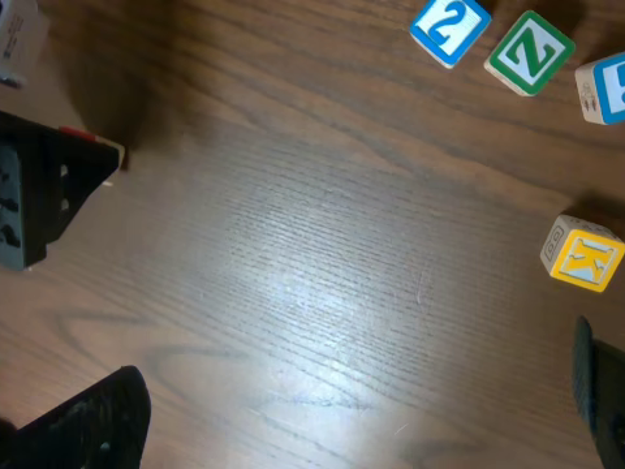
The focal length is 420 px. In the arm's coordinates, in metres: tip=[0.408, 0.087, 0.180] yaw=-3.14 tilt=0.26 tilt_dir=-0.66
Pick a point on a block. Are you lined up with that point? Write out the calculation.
Block: pixel (624, 84)
Spot straight below the gripper: (407, 210)
Offset right in the image ≈ 0.102 m
Offset up in the image ≈ 0.075 m
Image right, in the arm's axes = (cos(yaw), sin(yaw)) = (cos(-3.14), sin(-3.14)) = (-1.000, -0.002)
Image up, in the arm's axes = (-sin(yaw), cos(yaw)) = (0.002, -1.000)
Move = offset right × image right + offset up × image up = 0.102 × (-1.000, -0.002) + 0.075 × (0.002, -1.000) = (-0.102, -0.075) m
Target = tip + move = (0.408, 0.087) + (-0.102, -0.075) = (0.306, 0.012) m
Distance to move = √((-0.102)² + (-0.075)²) = 0.127 m
Lined up (within 0.02 m)? 0.127 ≥ 0.02, so no
